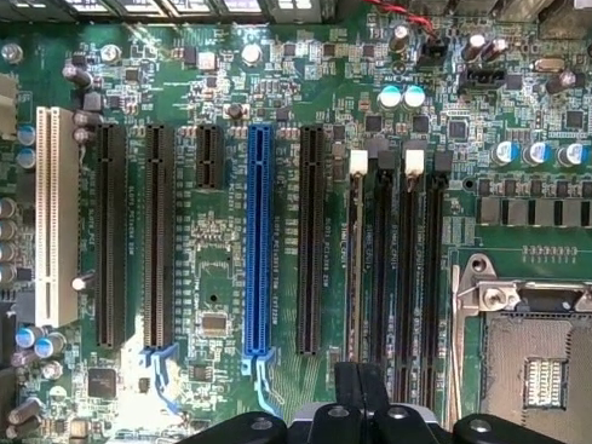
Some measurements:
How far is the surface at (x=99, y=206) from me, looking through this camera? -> about 19.5 cm
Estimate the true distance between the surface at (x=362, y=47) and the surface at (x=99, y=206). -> about 12.3 cm
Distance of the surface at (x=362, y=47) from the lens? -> about 19.1 cm
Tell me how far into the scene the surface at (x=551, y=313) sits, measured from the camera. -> about 18.3 cm
